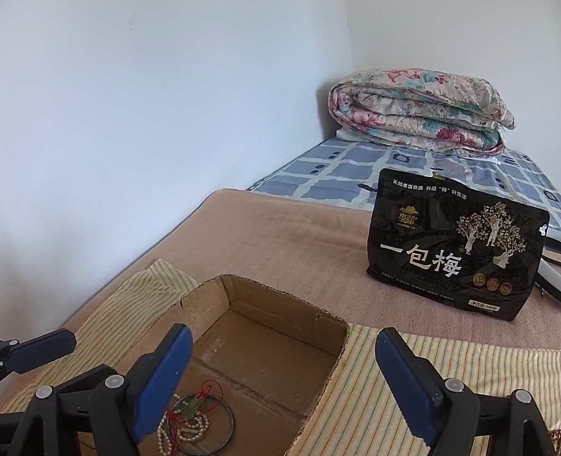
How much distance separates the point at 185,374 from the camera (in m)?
0.252

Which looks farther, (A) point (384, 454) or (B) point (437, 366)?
(B) point (437, 366)

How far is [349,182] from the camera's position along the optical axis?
67.6 centimetres

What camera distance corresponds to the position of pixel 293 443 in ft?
0.469

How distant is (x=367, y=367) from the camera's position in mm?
245

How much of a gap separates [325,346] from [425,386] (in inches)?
8.27

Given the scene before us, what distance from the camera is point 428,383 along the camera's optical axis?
0.066 m

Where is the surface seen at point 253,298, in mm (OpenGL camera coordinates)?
(-31, -79, -298)

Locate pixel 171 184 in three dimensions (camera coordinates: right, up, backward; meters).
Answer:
(-0.223, 0.093, -0.524)

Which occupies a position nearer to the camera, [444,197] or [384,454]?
[384,454]

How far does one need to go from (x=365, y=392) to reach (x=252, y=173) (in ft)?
2.098

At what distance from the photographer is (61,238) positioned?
1.094 ft

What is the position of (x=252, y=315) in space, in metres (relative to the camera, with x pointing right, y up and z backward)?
(-0.034, -0.103, -0.309)

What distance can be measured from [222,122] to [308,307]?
51.5cm

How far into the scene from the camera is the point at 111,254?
0.425m

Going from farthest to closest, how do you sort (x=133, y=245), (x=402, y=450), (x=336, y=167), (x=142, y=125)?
1. (x=336, y=167)
2. (x=133, y=245)
3. (x=142, y=125)
4. (x=402, y=450)

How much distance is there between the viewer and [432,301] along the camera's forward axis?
311mm

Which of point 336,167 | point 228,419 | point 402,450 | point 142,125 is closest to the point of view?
point 402,450

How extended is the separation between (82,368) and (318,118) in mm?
1099

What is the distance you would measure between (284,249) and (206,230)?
17.1 centimetres

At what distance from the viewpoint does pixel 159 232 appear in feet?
1.698

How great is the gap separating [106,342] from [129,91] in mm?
413

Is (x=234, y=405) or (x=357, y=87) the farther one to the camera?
(x=357, y=87)
